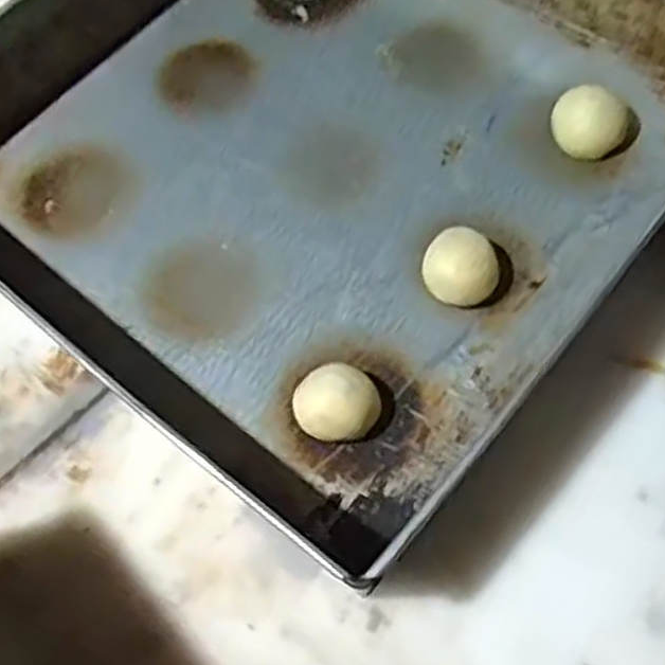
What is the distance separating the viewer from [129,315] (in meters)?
0.492

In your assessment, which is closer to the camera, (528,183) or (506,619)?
(506,619)

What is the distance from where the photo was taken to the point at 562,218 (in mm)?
504

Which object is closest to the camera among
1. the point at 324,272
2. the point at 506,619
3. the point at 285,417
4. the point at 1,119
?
the point at 506,619

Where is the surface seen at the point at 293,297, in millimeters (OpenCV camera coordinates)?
(-24, -22, 494)

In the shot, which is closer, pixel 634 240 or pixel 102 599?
pixel 102 599

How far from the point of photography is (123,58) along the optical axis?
1.962 ft

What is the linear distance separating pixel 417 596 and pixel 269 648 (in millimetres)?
80

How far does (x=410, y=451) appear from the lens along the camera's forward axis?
0.442 meters

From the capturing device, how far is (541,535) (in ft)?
1.357

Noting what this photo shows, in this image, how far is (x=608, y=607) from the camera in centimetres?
39.6

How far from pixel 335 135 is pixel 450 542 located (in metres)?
0.287

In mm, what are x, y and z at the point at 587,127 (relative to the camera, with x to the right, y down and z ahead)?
(159, -128, 502)

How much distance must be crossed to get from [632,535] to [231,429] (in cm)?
22.4

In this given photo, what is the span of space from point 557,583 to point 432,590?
6.4 cm

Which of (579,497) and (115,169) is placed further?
(115,169)

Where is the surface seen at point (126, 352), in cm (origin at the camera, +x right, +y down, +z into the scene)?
(-12.4, 1.2, 47.9)

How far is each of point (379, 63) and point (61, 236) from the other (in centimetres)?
25.5

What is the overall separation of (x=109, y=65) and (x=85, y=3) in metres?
0.046

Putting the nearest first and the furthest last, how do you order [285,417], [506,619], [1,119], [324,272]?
[506,619], [285,417], [324,272], [1,119]

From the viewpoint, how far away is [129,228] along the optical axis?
0.524 m

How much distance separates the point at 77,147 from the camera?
1.831 feet

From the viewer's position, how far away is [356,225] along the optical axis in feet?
1.689
